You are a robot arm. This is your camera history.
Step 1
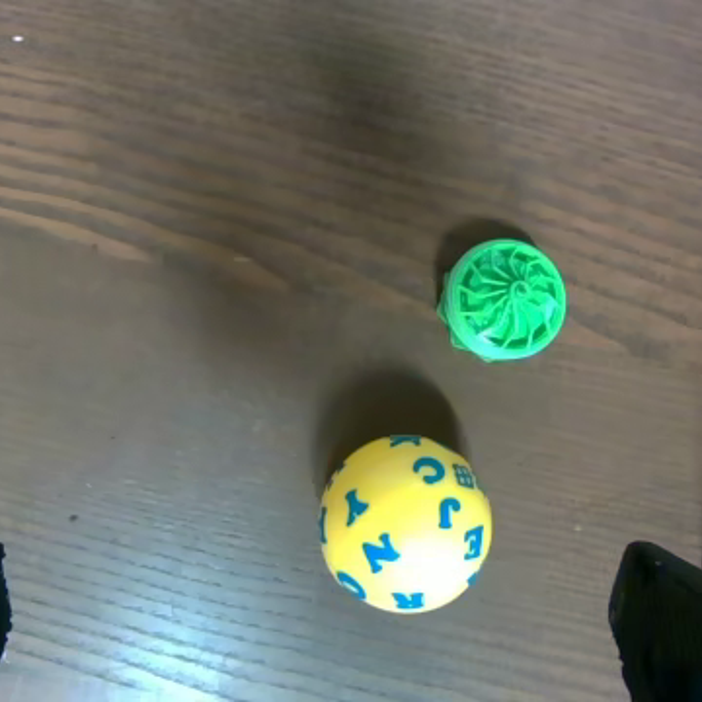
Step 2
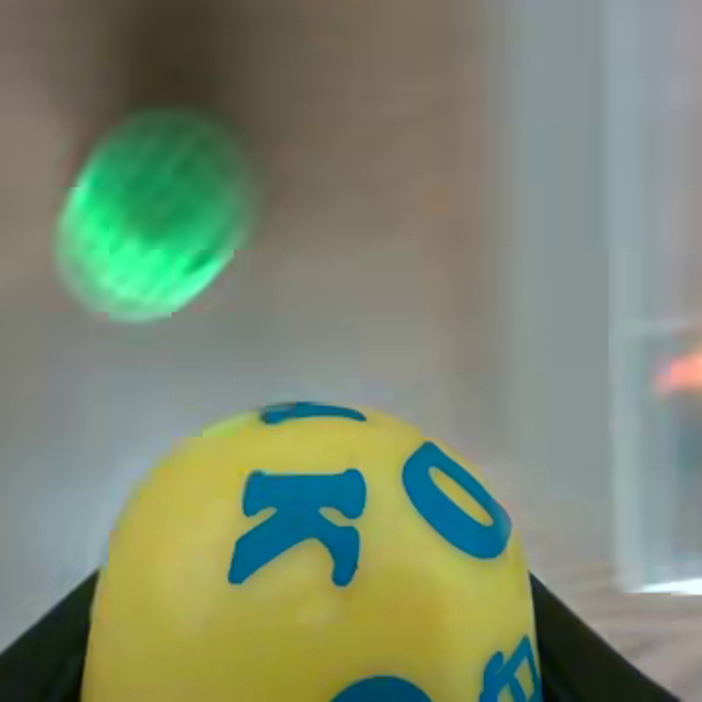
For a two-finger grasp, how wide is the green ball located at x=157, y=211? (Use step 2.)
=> 53 mm.
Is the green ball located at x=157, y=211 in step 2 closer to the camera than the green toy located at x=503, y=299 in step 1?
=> Yes.
